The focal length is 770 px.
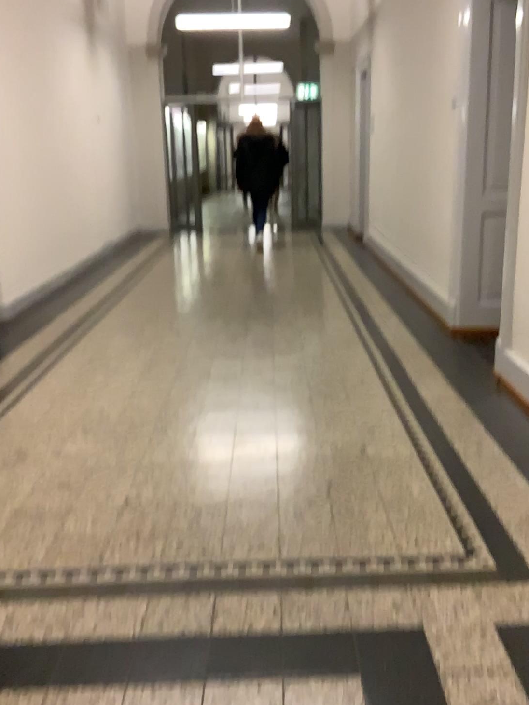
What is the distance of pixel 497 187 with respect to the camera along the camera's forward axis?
4692 mm

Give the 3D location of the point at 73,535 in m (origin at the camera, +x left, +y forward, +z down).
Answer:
(0.68, 2.78, 0.65)

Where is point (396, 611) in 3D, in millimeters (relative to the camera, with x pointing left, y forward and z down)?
(-383, 2262, 752)

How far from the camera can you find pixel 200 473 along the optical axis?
3.26m

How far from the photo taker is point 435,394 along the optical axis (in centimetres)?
413

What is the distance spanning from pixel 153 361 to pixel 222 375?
60cm

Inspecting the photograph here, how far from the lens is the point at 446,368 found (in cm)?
456

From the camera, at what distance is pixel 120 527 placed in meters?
2.82

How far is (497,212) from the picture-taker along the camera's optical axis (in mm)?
4772

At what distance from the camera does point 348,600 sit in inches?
91.5

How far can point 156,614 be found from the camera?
2.30 meters

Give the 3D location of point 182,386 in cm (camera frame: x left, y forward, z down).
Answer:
(47, 447, 20)

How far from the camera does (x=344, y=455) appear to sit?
3400mm

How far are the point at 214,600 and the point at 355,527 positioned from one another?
0.64 metres
